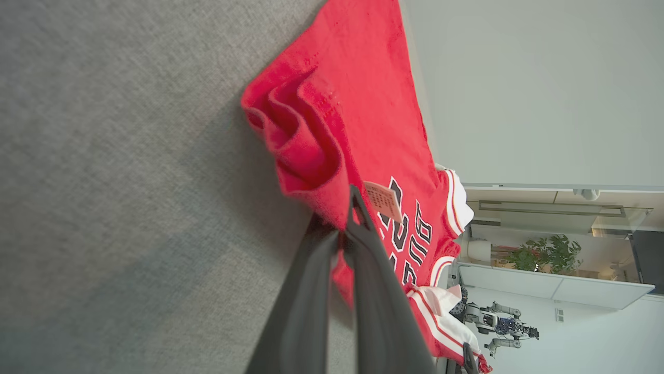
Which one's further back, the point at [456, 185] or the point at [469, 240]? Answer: That would be the point at [469, 240].
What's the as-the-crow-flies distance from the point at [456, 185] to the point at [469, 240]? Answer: It comes to 398.8 centimetres.
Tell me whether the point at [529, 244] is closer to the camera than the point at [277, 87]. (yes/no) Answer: No
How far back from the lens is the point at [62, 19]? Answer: Approximately 6.4 centimetres.
